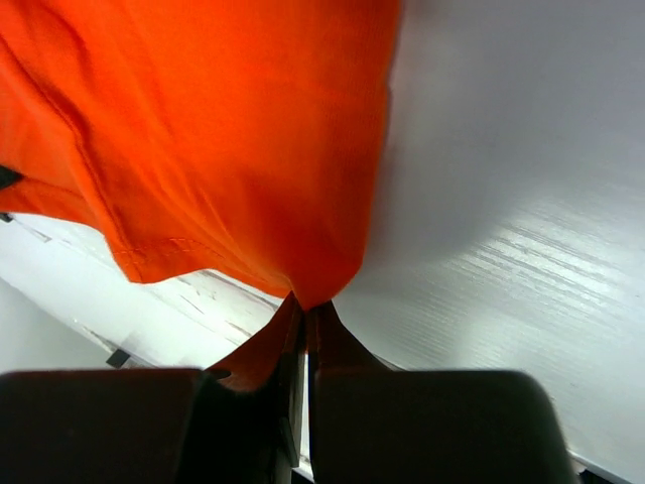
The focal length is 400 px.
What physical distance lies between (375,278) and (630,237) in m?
0.071

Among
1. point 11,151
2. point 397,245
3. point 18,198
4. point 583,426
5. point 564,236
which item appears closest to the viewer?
point 564,236

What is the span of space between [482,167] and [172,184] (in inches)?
3.95

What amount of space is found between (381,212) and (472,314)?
1.73 inches

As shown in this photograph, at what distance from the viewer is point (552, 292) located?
98 millimetres

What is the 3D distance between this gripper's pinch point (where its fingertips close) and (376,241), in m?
0.043

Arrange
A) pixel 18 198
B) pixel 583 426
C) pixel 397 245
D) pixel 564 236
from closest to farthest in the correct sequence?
pixel 564 236
pixel 397 245
pixel 583 426
pixel 18 198

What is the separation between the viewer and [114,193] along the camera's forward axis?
147mm

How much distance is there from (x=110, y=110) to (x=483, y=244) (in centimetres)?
11.8

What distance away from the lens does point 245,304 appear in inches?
8.14

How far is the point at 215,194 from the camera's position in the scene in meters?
0.129

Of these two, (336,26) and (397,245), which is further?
(397,245)

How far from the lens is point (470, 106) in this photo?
0.073 meters

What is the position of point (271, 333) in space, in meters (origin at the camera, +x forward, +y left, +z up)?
(0.100, 0.013, -0.022)

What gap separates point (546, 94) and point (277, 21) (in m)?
0.053

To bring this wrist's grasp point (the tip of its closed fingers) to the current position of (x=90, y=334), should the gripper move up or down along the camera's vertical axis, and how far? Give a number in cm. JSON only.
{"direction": "down", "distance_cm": 15.2}

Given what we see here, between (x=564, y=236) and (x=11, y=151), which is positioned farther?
(x=11, y=151)

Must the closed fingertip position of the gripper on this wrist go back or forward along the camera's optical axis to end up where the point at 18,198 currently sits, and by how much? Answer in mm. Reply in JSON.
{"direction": "forward", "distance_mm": 49}

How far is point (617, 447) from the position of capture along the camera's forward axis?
0.445ft

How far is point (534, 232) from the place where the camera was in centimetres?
8.7

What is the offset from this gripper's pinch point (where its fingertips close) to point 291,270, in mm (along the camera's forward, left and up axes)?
(-20, 5, 11)

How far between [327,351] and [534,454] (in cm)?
6.1

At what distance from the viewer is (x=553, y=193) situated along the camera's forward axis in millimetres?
78

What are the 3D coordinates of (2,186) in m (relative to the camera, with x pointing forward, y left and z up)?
(0.186, 0.152, 0.028)

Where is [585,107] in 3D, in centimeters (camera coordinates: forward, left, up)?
(6.4, -4.2, 2.2)

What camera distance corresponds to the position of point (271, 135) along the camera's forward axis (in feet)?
0.342

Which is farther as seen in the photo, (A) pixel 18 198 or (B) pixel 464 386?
(A) pixel 18 198
